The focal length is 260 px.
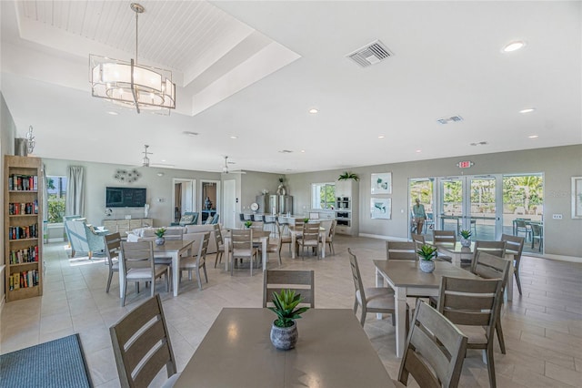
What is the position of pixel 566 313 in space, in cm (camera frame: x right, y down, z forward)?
(363, 158, 348)

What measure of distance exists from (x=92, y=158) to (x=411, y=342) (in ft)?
34.9

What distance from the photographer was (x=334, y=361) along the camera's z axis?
1.27 metres

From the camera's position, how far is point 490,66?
2.62 meters

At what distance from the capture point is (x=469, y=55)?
243cm

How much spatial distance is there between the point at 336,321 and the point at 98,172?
441 inches

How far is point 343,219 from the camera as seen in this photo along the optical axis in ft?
36.1

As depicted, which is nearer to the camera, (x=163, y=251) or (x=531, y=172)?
(x=163, y=251)

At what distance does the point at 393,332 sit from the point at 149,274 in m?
3.31

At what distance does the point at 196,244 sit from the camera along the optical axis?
20.1ft

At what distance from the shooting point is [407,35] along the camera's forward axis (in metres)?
2.14

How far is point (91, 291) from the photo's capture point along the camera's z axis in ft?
14.2

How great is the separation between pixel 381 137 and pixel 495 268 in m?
3.55

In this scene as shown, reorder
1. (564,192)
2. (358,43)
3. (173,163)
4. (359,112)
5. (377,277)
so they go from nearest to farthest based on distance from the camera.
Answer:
(358,43) < (377,277) < (359,112) < (564,192) < (173,163)

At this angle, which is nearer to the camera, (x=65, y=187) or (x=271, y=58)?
(x=271, y=58)

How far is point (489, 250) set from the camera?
4113mm

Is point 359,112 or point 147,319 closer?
point 147,319

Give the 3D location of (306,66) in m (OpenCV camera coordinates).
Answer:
(0.15, -1.28, 2.67)

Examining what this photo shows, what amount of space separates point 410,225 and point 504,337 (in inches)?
262

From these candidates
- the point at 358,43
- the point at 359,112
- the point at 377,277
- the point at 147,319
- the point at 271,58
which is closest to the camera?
the point at 147,319

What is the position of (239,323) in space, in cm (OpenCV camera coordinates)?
(-32, 80, 163)

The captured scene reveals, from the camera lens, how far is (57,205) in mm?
9211

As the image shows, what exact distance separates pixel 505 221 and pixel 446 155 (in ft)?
7.98
